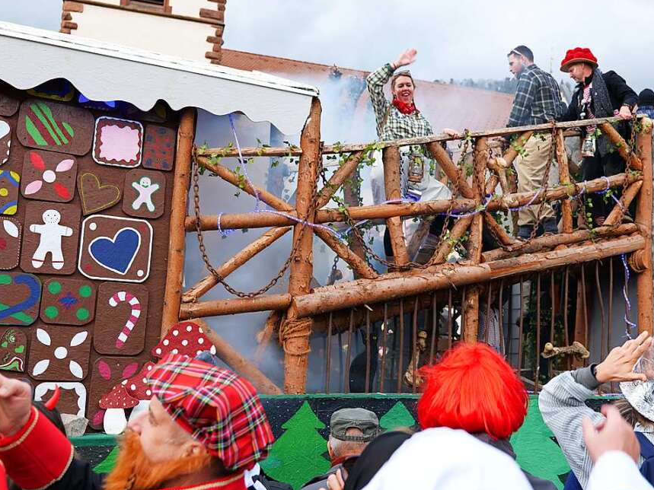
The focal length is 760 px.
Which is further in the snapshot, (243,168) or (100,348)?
(243,168)

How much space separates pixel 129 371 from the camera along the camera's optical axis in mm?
4853

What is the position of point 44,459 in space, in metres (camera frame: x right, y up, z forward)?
(-0.72, -0.55, 1.95)

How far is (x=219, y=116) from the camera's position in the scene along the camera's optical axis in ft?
18.3

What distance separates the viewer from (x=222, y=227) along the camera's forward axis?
5.26 metres

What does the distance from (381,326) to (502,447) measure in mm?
4341

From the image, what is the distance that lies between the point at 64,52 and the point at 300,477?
9.62 ft

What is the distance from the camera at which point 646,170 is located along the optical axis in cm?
727

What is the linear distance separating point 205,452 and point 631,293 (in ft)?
21.0

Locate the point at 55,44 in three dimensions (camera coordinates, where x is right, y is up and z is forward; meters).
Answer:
(-1.64, 1.21, 4.59)

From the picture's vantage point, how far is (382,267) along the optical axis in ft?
22.2

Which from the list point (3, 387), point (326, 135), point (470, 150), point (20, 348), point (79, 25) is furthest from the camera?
point (326, 135)

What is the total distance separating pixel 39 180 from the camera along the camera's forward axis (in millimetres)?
4730

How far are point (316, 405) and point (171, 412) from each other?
289cm

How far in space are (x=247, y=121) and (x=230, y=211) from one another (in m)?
1.35

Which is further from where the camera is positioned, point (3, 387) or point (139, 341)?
point (139, 341)

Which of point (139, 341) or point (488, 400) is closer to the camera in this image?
point (488, 400)

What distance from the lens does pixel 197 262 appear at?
19.6ft

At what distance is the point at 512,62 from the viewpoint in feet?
27.4

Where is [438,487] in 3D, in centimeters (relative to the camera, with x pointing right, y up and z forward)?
(22, -49, 153)

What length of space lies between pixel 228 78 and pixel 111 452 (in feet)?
8.00

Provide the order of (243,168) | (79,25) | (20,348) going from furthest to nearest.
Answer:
(79,25), (243,168), (20,348)

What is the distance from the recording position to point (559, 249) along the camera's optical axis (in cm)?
665
